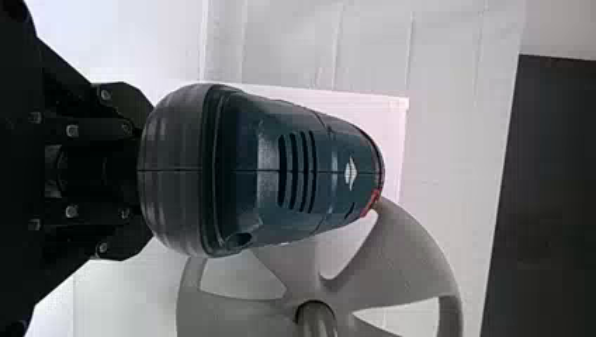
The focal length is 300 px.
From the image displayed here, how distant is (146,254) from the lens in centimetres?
37.5

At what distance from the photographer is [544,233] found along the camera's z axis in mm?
1101

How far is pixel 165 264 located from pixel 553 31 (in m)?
1.398

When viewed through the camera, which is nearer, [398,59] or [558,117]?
[398,59]

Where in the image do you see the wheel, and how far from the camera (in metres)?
(380, 280), 0.285 metres

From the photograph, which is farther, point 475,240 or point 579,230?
point 579,230

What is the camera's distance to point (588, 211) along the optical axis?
1.108 meters

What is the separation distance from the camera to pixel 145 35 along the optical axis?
20.88 inches

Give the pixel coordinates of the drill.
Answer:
[267,169]

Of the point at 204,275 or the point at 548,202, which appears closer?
the point at 204,275

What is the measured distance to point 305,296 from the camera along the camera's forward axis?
310 mm

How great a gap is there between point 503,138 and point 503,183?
0.170m

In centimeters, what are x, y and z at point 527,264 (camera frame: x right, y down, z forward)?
(84.9, 34.7, 110.6)

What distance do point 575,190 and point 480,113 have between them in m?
0.504

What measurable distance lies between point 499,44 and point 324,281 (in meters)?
1.044

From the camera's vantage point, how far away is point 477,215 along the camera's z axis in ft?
3.330

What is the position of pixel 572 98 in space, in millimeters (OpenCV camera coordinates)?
(979, -255, 1068)

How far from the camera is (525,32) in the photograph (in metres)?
1.048

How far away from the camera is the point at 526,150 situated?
3.489 feet
